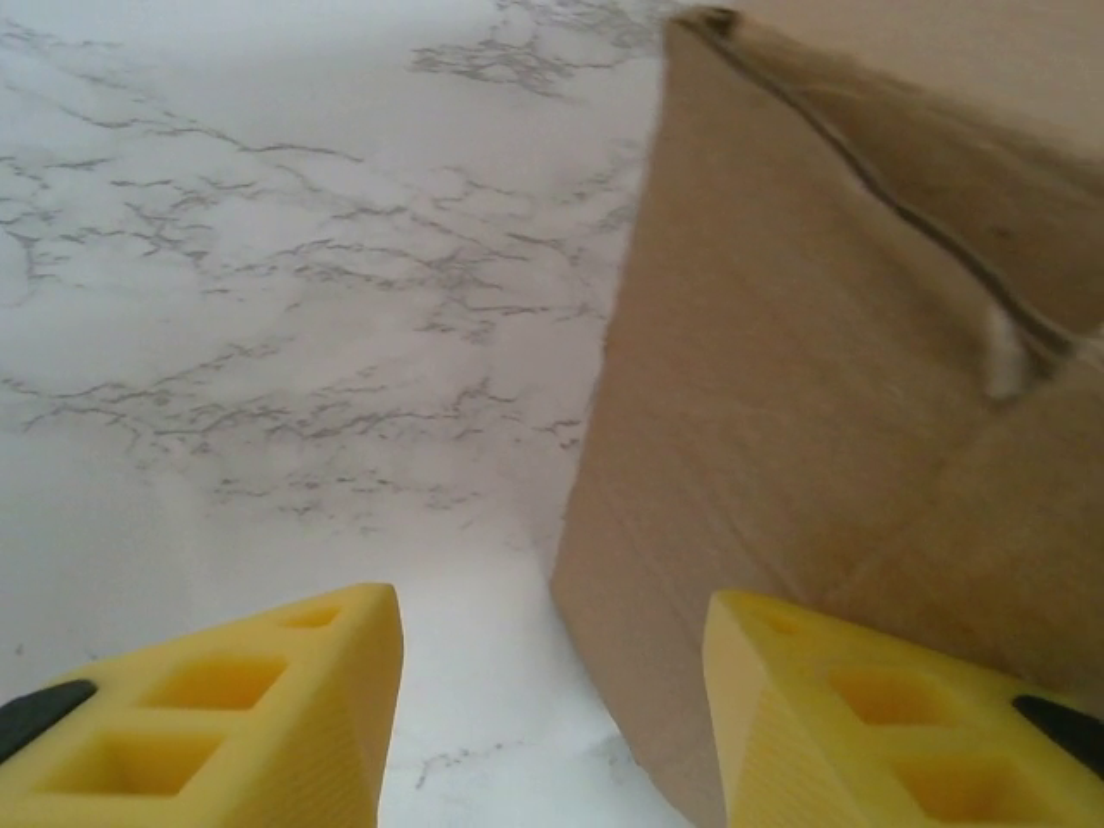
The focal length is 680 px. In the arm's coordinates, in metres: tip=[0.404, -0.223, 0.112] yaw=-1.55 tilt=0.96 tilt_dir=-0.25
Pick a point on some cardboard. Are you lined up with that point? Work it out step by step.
Cardboard: pixel (799, 440)
Spot straight below the gripper: (426, 654)
Gap right in the image ≈ 0.021 m
Gap up in the image ≈ 0.020 m
Image right, in the arm's axes = (cos(yaw), sin(yaw)) = (cos(-1.55), sin(-1.55)) = (0.021, -1.000)
Image up, in the arm's axes = (-sin(yaw), cos(yaw)) = (1.000, 0.021)
Move = gap right × image right + gap up × image up = 0.021 × (0.021, -1.000) + 0.020 × (1.000, 0.021) = (0.020, -0.021) m
Goal = tip + move = (0.404, -0.223) + (0.020, -0.021) = (0.424, -0.244) m
Length of the move = √(0.020² + (-0.021)²) = 0.029 m
Lined up (within 0.02 m)? 0.029 ≥ 0.02, so no
